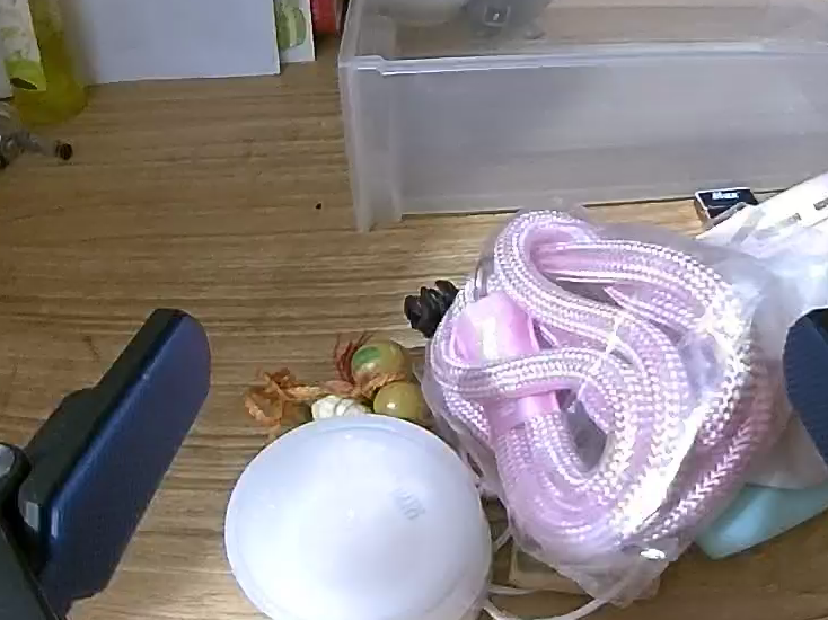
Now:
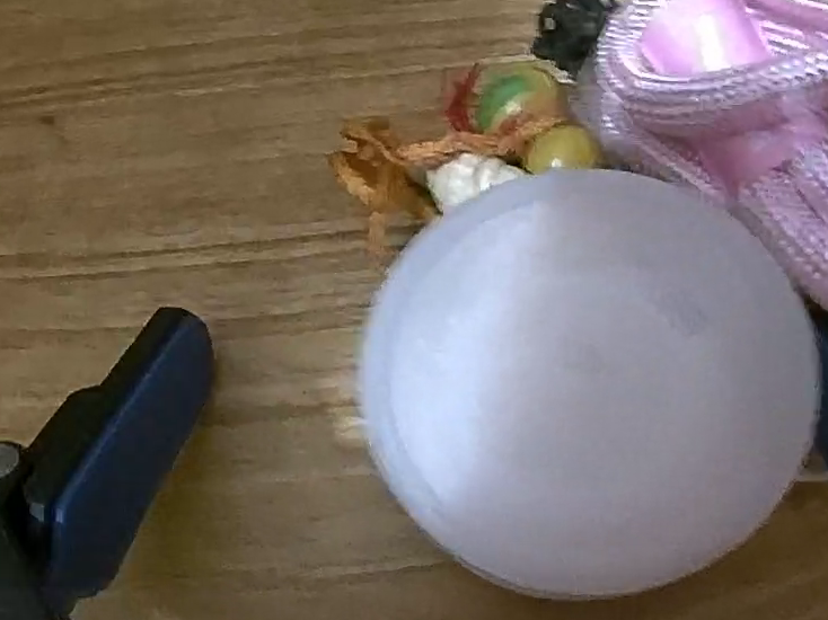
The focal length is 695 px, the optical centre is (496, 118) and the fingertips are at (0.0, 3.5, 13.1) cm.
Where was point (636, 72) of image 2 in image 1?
[448, 352]
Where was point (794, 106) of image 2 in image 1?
[521, 391]
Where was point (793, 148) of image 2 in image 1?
[525, 415]
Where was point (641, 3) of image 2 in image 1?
[459, 303]
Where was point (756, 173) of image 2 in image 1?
[506, 428]
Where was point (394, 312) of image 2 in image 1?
[248, 486]
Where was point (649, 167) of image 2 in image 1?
[446, 415]
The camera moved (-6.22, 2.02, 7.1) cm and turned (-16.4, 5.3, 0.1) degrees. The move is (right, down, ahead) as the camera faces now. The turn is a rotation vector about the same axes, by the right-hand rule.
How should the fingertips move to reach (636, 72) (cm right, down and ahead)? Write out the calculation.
Match in image 1: (448, 352)
Lens distortion: small
Corrected for the turn = (448, 352) rotated by (16.4, -5.3, -0.1) degrees = (387, 146)
Disparity in x = 387 - 636 = -249 px
Pixels from centre = 387 - 496 = -109 px
Depth = (focal length · move right - pixels from centre · move ahead) / disparity = (695 · (-6.22) - (-109) · 7.1) / (-249) = (-4322.9 - (-773.9)) / (-249) = -3549 / (-249) = 14.3 cm
Right of the camera = (x - centre x) · depth / focal length = (636 - 496) · 14.3 / 695 = 2.9 cm
Down from the camera = (y - centre y) · depth / focal length = (72 - 118) · 14.3 / 695 = -0.9 cm
From the fingertips = (right, down, depth) - fingertips = (2.9, -0.9, 14.3) - (0.0, 3.5, 13.1) = (2.9, -4.4, 1.2) cm
Is that point where the fingertips would close? no
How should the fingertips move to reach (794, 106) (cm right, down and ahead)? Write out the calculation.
Match in image 1: (521, 391)
Lens distortion: large, but it has little effect on this depth
Corrected for the turn = (521, 391) rotated by (16.4, -5.3, -0.1) degrees = (457, 179)
Disparity in x = 457 - 794 = -337 px
Pixels from centre = 457 - 496 = -39 px
Depth = (focal length · move right - pixels from centre · move ahead) / disparity = (695 · (-6.22) - (-39) · 7.1) / (-337) = (-4322.9 - (-276.9)) / (-337) = -4046 / (-337) = 12.0 cm
Right of the camera ≈ 5.5 cm
Down from the camera ≈ -0.2 cm
From the fingertips = (right, down, depth) - fingertips = (5.5, -0.2, 12.0) - (0.0, 3.5, 13.1) = (5.5, -3.7, -1.1) cm
Is that point where the fingertips would close? no
